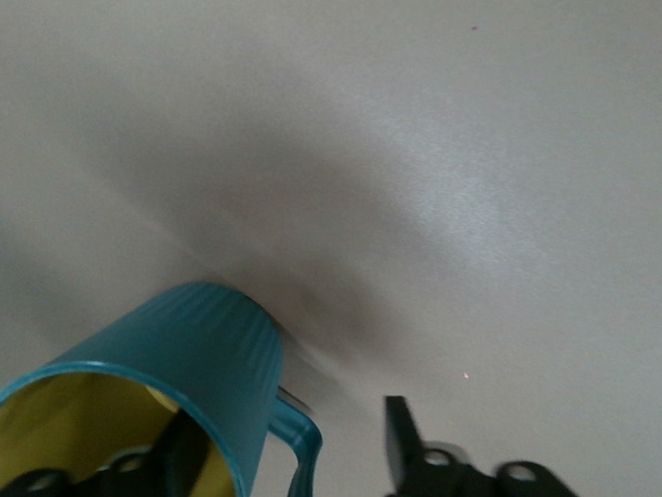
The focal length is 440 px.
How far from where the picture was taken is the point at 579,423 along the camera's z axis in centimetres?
21.1

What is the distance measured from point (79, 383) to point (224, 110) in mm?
129

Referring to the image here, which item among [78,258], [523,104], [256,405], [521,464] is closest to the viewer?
[521,464]

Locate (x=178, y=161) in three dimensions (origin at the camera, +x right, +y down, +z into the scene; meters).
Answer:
(-0.069, -0.039, 0.198)

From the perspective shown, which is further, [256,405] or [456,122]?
[456,122]

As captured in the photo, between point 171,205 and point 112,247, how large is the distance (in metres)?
0.036

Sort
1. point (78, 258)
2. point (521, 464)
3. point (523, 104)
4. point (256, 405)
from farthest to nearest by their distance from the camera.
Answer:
point (78, 258)
point (523, 104)
point (256, 405)
point (521, 464)

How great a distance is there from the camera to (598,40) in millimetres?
181

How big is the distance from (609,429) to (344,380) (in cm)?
13.0

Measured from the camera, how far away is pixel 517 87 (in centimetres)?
18.5

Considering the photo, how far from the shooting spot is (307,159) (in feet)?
0.639

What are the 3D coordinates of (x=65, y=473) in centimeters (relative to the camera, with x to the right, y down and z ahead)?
(-6.7, 5.6, 10.7)

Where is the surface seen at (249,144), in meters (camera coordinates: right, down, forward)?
(-0.036, -0.046, 0.195)

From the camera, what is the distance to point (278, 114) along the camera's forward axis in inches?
7.56

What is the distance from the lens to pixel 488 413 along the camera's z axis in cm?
21.2

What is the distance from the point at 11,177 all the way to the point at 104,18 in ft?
0.280

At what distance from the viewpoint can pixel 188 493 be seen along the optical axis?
13.2cm

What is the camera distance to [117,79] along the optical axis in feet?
0.632

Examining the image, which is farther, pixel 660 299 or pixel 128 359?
pixel 660 299

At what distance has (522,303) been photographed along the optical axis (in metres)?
0.202

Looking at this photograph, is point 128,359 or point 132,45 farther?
point 132,45

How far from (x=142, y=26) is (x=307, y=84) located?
0.076 metres

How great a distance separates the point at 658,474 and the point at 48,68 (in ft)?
1.133
